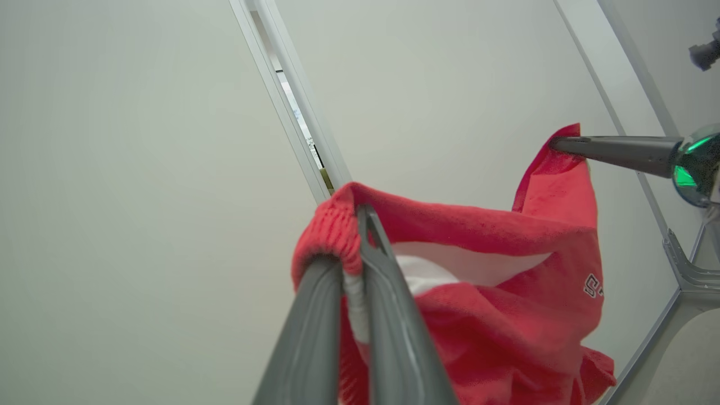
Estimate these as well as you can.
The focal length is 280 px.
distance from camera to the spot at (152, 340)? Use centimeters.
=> 39.3cm
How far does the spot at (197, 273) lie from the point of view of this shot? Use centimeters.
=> 43.0cm
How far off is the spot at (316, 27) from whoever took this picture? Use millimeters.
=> 543mm
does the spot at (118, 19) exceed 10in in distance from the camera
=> yes
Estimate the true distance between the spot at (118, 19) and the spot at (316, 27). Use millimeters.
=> 339mm
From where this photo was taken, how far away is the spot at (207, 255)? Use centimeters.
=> 43.9cm
